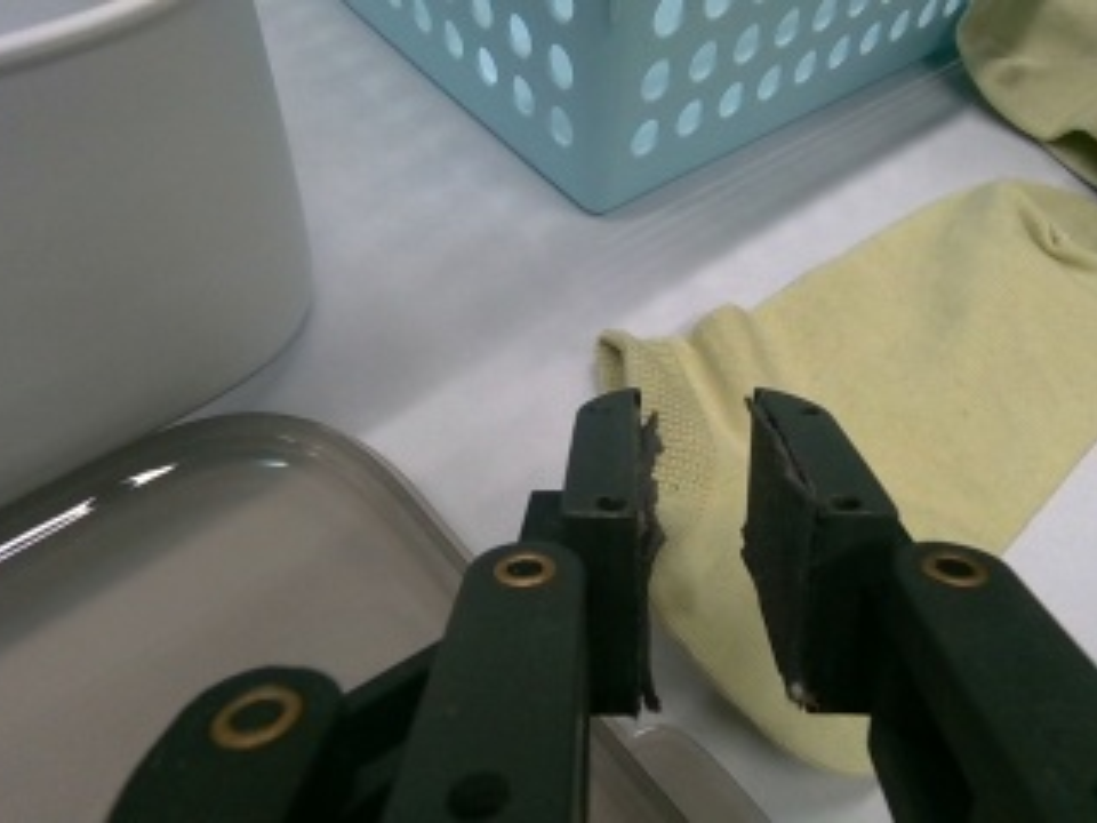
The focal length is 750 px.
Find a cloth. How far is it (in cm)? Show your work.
Position in the image: (965, 334)
Opposite edges: (710, 313), (1019, 530)
Apparent size = sqrt((1019 - 710)^2 + (530 - 313)^2) = 378 px
Actual size: about 7.9 cm
Distance = focal length * actual size / apparent size = 750 * 7.9 / 378 = 15.7 cm
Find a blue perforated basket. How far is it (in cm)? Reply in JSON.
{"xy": [622, 90], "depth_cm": 16.1}
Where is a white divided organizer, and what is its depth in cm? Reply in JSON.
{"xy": [104, 231], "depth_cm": 10.5}
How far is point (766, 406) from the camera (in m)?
0.100
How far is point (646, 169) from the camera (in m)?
0.189
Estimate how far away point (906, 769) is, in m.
0.070
